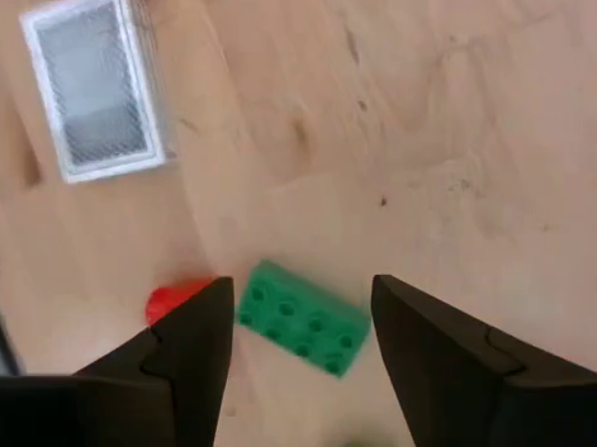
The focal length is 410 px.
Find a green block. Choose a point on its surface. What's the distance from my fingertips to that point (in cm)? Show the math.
Where the fingertips would meet: at (301, 292), depth ≈ 10.9 cm
Green block: at (306, 323), depth ≈ 20.5 cm
Ahead = object depth − fingertip depth = 20.5 − 10.9 = 9.6 cm
Right of the fingertips ≈ 1.2 cm
Down from the fingertips ≈ 3.2 cm
Total distance = √(ahead² + right² + down²) = √(9.6² + 1.2² + 3.2²) = 10.2 cm
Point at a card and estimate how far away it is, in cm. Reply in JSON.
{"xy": [95, 99], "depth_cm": 21.2}
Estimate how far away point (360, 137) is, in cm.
19.4
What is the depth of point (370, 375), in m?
0.221
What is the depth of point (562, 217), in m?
0.176
